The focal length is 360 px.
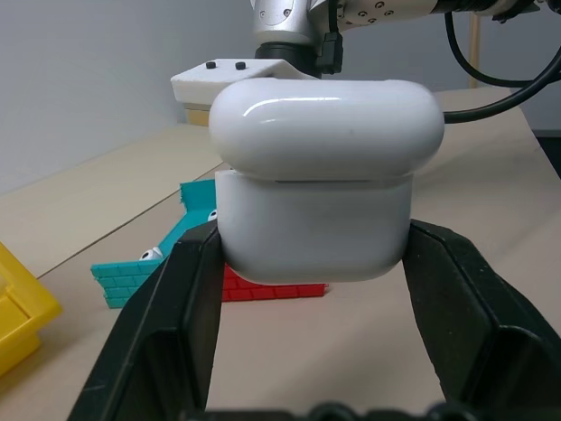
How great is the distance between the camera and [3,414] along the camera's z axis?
0.165 metres

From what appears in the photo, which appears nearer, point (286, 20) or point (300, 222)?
point (300, 222)

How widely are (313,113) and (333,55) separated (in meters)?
0.191

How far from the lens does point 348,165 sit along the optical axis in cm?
7.4

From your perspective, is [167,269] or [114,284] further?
[114,284]

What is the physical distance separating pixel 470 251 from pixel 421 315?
0.020 m

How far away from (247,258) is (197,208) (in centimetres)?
27.3

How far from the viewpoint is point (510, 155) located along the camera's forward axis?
34.7cm

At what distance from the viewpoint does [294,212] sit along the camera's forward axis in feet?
0.273

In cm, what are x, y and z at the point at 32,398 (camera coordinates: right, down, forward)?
(-12.2, 9.3, 17.1)

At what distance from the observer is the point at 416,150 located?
73 millimetres

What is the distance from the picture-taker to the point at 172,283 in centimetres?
6.8

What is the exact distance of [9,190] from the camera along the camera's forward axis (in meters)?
0.592

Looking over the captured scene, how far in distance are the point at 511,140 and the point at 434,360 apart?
39.5cm

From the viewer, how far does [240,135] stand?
0.070 metres

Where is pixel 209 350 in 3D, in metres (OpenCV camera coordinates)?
(-0.015, 0.030, 0.074)

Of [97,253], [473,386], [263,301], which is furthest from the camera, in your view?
[97,253]

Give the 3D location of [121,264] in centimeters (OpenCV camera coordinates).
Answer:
(-9.7, 3.3, 21.5)

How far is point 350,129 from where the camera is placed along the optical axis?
0.230ft

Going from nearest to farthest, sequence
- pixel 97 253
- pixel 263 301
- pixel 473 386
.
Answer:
1. pixel 473 386
2. pixel 263 301
3. pixel 97 253

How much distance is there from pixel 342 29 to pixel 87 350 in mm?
280

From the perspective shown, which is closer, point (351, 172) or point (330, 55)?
point (351, 172)
